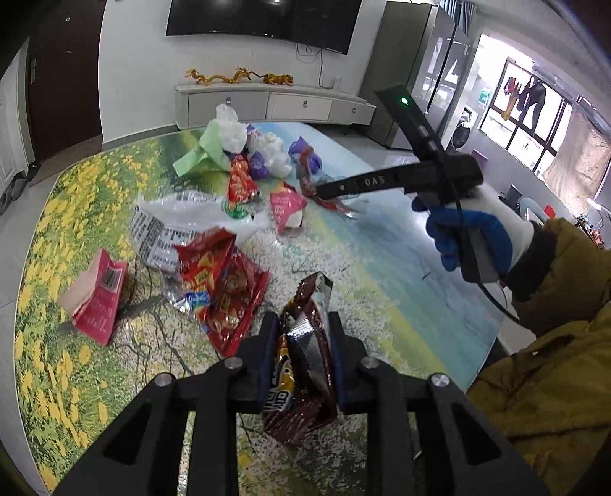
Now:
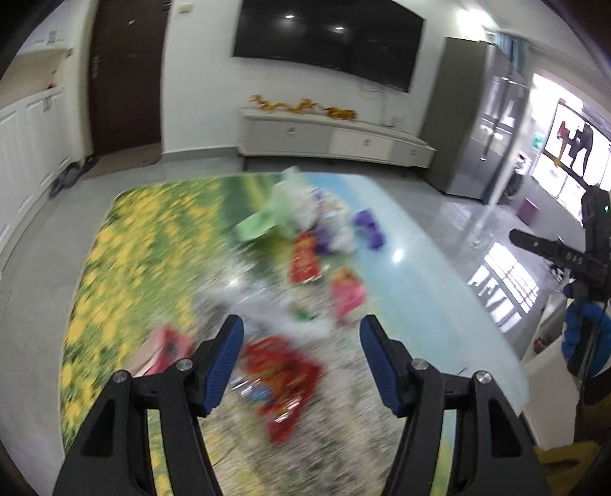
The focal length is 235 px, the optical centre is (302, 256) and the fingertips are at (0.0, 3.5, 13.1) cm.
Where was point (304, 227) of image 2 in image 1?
[237, 151]
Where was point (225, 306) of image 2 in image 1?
[158, 219]
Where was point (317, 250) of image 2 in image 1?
[252, 173]
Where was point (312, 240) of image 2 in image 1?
[246, 163]
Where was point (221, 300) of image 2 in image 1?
[153, 212]
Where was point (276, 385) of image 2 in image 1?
[215, 290]
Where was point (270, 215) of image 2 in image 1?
[204, 149]
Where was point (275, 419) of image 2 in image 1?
[217, 328]
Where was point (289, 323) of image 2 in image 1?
[224, 223]
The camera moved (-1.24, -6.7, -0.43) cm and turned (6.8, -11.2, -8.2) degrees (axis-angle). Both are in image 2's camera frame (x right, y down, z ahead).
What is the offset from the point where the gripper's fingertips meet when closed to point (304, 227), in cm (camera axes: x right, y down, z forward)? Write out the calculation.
In image 1: (237, 151)
Lens distortion: too large to triangulate
Depth by eye ≈ 28.5 cm
Right of the camera = (x − centre x) × depth / focal length = (304 − 302) × 28.5 / 235 = 0.2 cm
Down from the camera = (y − centre y) × depth / focal length = (227 − 256) × 28.5 / 235 = -3.5 cm
From the fingertips = (right, down, depth) − fingertips = (0.2, -3.5, 28.5) − (0.0, 3.5, 13.1) = (0.2, -7.0, 15.4) cm
Would the fingertips close on that exact spot? no
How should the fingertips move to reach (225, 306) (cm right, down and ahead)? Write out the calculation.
In image 1: (158, 219)
Lens distortion: too large to triangulate
Depth by eye ≈ 20.0 cm
Right of the camera ≈ -6.9 cm
Down from the camera ≈ 4.4 cm
From the fingertips = (right, down, depth) − fingertips = (-6.9, 4.4, 20.0) − (0.0, 3.5, 13.1) = (-6.9, 0.9, 6.9) cm
Would the fingertips close on that exact spot? no
